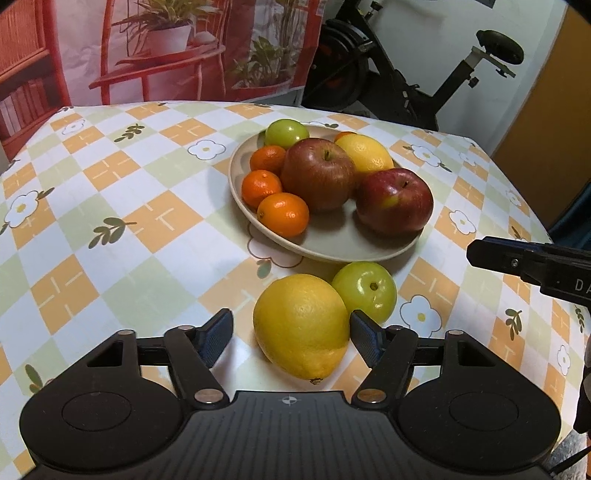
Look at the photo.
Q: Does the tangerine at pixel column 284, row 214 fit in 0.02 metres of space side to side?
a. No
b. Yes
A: a.
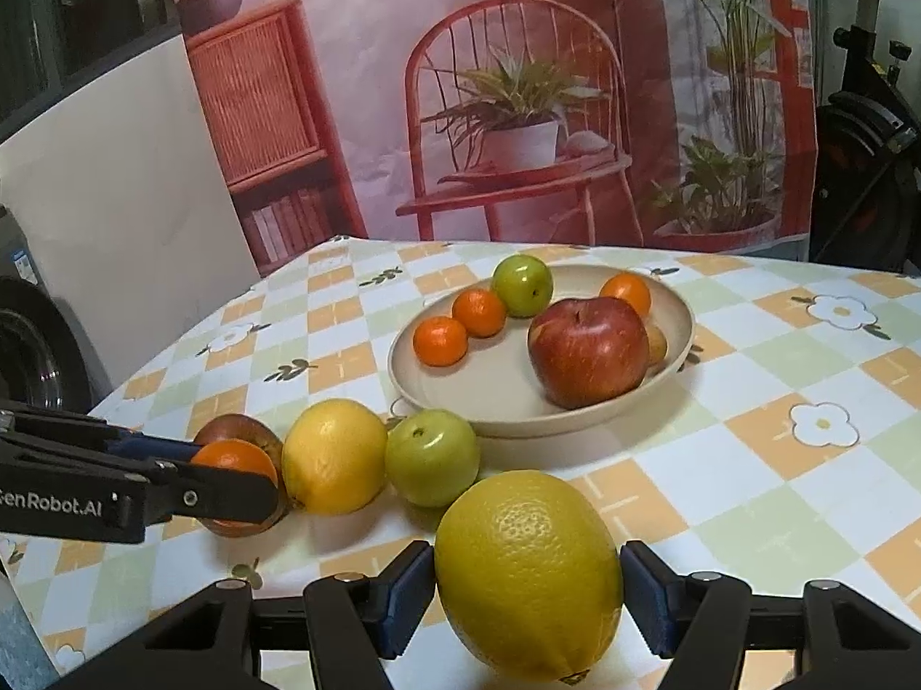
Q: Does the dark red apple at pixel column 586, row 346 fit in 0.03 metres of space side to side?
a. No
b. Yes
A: a.
